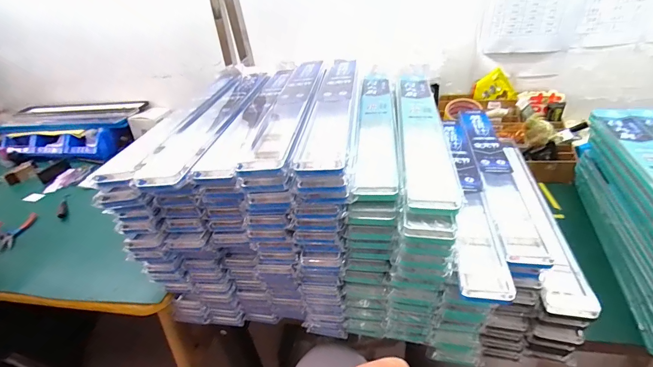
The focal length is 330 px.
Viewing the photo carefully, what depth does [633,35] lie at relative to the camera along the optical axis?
2.464 ft

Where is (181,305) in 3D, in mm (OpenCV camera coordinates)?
(-247, 207, 562)

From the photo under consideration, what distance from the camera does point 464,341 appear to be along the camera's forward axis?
0.445 metres

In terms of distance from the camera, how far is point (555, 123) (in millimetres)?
811

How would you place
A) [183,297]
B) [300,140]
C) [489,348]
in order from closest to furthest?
[300,140], [489,348], [183,297]

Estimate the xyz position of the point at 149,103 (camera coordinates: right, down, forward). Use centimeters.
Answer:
(-63.1, -28.4, 117.2)

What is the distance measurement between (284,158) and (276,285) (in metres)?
0.208

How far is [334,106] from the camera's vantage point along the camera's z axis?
477mm

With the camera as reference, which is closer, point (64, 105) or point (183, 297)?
point (183, 297)

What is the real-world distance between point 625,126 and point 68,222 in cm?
118.9

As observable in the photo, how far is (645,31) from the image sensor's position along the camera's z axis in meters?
0.742

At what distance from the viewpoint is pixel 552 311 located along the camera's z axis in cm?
39.5

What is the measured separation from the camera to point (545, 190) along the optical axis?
747mm

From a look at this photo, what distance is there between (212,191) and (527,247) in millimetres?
392

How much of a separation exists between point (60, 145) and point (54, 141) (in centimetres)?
4.0

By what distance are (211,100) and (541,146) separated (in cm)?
72.8

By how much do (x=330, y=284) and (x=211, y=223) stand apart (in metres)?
0.181

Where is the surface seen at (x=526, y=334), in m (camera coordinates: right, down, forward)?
(0.257, 0.193, 0.423)

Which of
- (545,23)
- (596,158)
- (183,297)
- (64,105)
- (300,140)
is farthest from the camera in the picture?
(64,105)

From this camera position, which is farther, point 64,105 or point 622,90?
point 64,105

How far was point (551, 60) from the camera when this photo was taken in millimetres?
806

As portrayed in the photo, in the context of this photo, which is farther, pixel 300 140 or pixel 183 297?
pixel 183 297

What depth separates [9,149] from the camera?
129.2 cm
